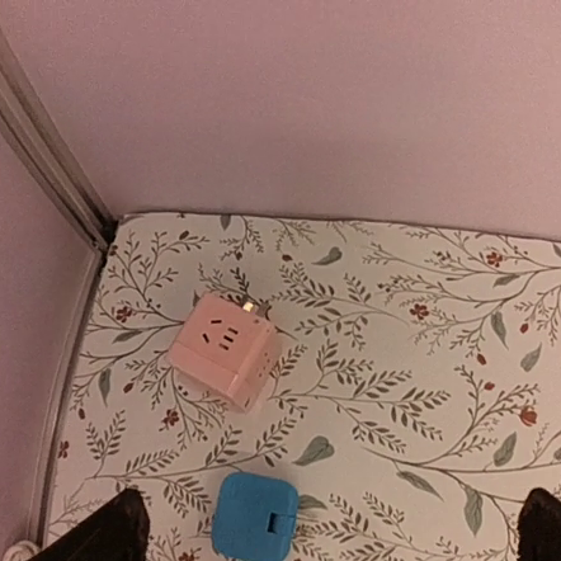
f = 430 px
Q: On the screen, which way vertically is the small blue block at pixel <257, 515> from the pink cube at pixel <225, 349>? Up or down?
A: Down.
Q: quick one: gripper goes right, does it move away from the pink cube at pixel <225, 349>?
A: Yes.
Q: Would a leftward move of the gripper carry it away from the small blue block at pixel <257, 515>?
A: No.
